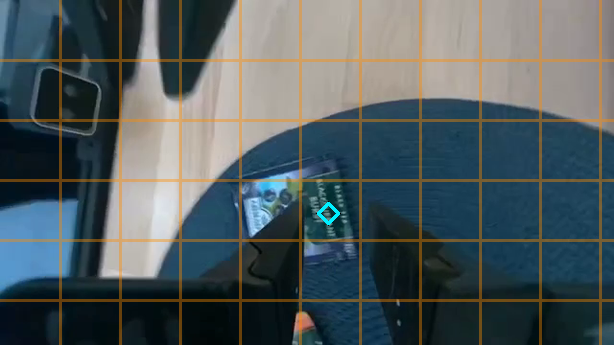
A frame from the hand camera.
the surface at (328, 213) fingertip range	8.6 cm
